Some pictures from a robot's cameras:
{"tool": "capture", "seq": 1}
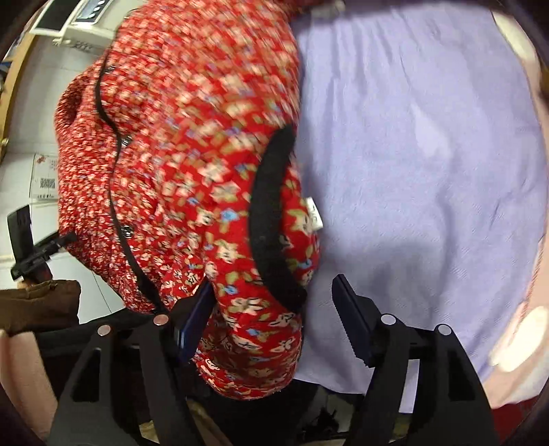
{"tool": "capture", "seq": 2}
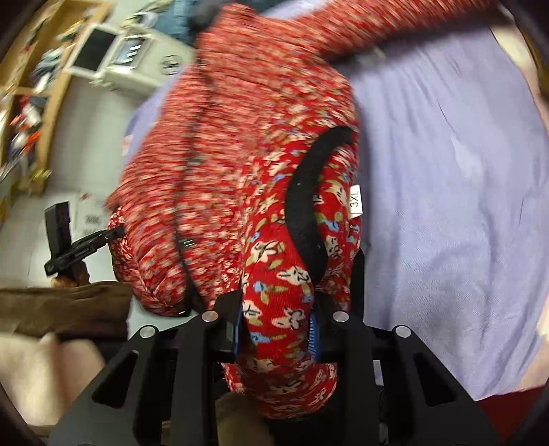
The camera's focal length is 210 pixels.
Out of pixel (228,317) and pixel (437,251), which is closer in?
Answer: Pixel (228,317).
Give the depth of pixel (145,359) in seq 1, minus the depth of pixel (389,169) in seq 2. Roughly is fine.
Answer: -13 centimeters.
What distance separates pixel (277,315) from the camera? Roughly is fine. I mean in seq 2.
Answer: 8 centimeters.
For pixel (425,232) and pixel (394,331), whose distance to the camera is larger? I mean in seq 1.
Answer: Pixel (425,232).
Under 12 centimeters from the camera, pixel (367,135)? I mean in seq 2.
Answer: Nope.
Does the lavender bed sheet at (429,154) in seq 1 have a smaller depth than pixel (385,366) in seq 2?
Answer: Nope.
